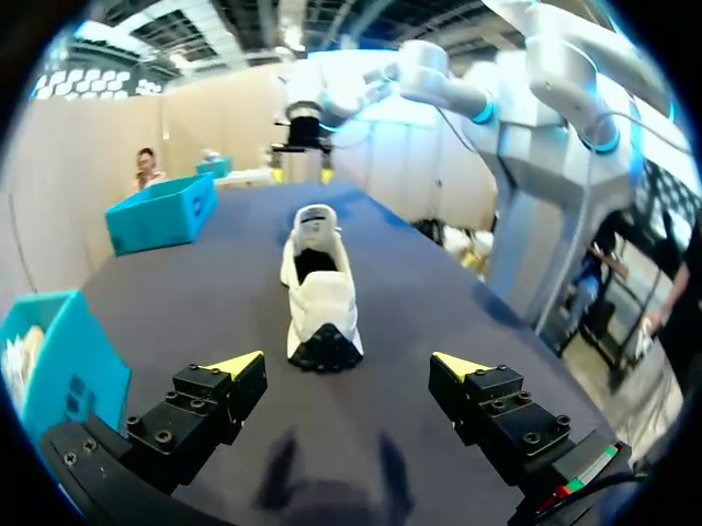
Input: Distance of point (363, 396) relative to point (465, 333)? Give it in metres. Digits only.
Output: 0.19
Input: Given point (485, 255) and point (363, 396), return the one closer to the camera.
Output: point (363, 396)
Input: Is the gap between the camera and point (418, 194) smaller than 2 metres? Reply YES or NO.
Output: NO
